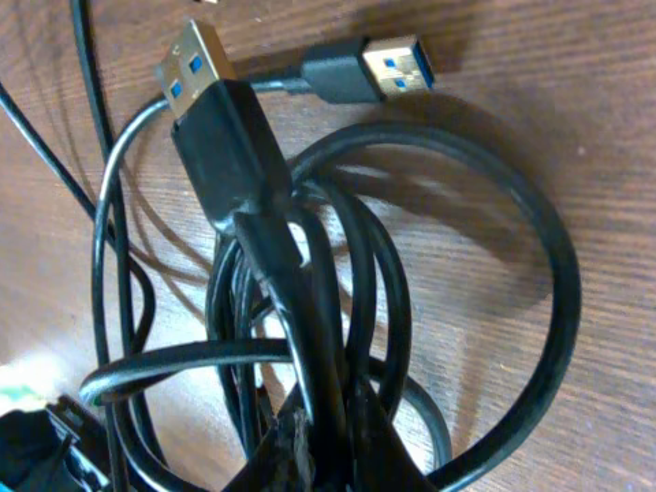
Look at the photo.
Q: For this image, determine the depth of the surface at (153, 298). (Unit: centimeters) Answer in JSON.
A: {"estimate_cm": 24.0}
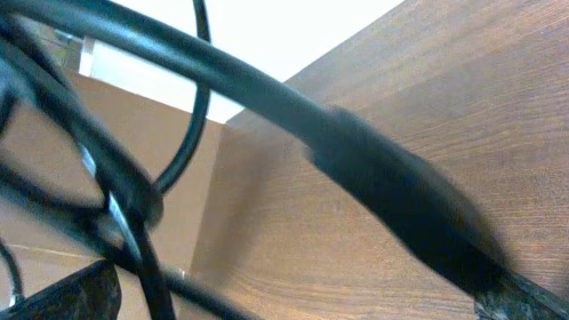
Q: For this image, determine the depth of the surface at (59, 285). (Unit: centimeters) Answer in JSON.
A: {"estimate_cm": 8.1}
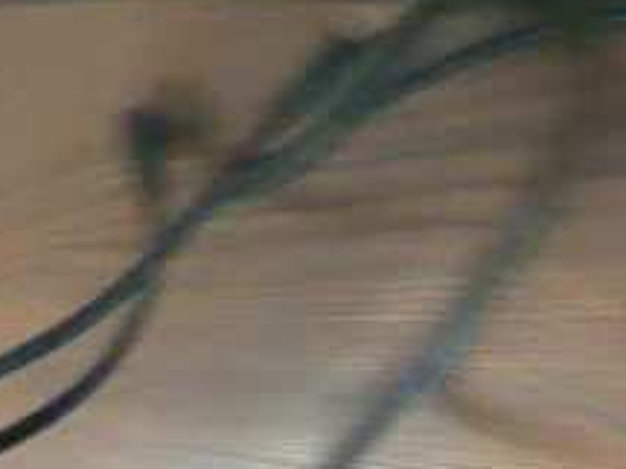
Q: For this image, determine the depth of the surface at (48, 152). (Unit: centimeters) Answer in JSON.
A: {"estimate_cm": 38.6}
